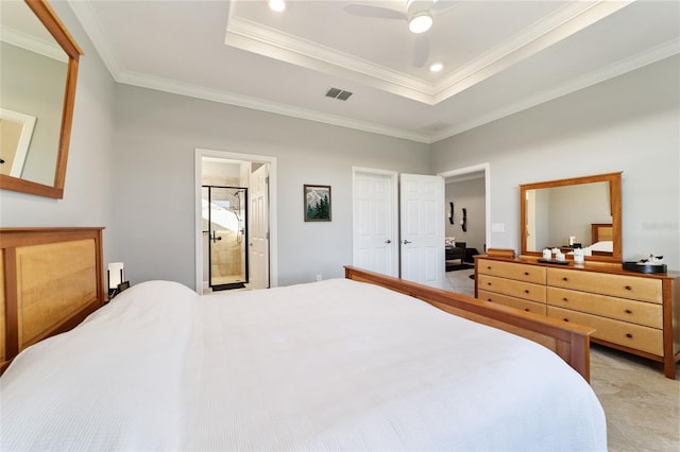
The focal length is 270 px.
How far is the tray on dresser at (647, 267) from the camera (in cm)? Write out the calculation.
Edge pixels: (622, 266), (667, 269)
True size ~ 37.9 cm
Size in pixels = sqrt((667 - 622)**2 + (269 - 266)**2) = 45 px
Distance from the camera = focal length * true size / size in pixels = 270 * 37.9 / 45 = 227.4 cm
